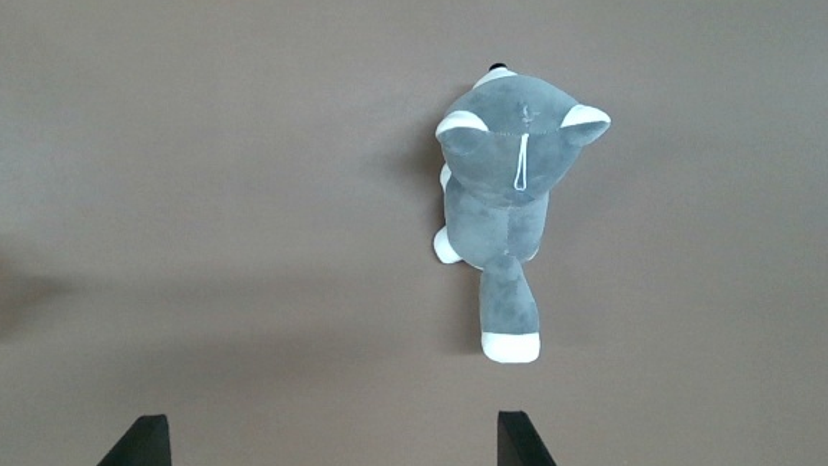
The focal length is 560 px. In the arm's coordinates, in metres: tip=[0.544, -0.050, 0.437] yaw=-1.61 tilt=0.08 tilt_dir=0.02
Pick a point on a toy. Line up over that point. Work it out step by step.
Toy: pixel (516, 131)
Where the gripper would land: (360, 259)
Error right in the image ~ 0.129 m
Error up in the image ~ 0.118 m
Image right, in the arm's axes = (cos(yaw), sin(yaw)) = (cos(-1.61), sin(-1.61)) = (-0.039, -0.999)
Image up, in the arm's axes = (-sin(yaw), cos(yaw)) = (0.999, -0.039)
Move = error right * image right + error up * image up = 0.129 * (-0.039, -0.999) + 0.118 * (0.999, -0.039) = (0.113, -0.133) m
Target = tip + move = (0.544, -0.050) + (0.113, -0.133) = (0.657, -0.183) m
Distance to move = sqrt(0.113**2 + (-0.133)**2) = 0.175 m
Lined up before moving (within 0.02 m)? 0.175 >= 0.02, so no
